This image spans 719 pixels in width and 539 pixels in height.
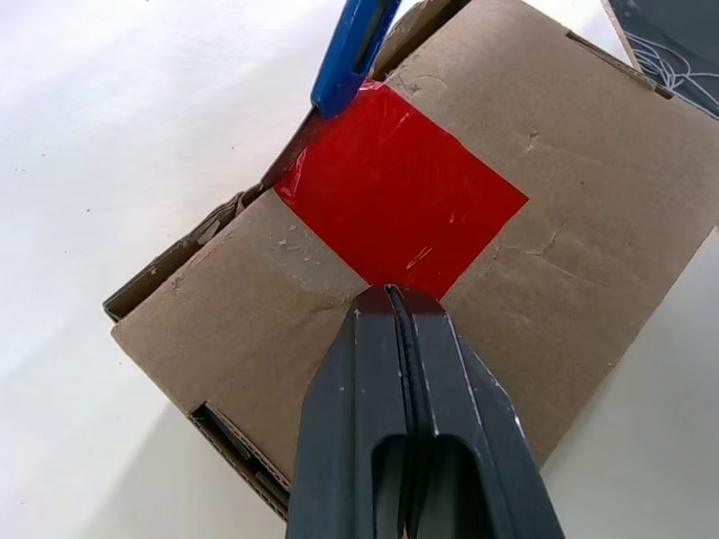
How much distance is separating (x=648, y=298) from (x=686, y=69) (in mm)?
142

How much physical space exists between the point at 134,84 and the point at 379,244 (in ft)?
0.472

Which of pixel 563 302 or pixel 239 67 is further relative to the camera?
pixel 239 67

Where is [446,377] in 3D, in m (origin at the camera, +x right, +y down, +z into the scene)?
(0.013, 0.016, 0.065)

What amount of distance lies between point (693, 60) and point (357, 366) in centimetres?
21.4

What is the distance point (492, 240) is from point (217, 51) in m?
0.151

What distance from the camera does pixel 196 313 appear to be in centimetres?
10.0

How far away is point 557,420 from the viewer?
0.308ft

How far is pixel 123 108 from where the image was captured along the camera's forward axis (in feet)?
0.594

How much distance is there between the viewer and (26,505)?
0.437 feet

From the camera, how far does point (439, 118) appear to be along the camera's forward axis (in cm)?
11.8

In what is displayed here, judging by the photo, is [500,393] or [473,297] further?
[473,297]

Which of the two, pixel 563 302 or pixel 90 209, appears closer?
pixel 563 302

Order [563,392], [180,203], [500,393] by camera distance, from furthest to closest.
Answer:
[180,203]
[563,392]
[500,393]

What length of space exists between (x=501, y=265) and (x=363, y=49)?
57 millimetres

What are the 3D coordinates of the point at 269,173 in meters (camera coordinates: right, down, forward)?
(-0.022, -0.025, 0.112)

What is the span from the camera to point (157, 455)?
136mm

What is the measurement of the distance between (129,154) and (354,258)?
119 mm

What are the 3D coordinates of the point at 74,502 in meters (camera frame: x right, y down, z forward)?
(-0.085, 0.070, 0.133)

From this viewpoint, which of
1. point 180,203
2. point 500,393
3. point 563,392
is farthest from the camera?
point 180,203

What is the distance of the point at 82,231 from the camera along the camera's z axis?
16.3 centimetres

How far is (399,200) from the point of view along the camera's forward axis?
11.2 cm

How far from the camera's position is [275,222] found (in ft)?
0.358
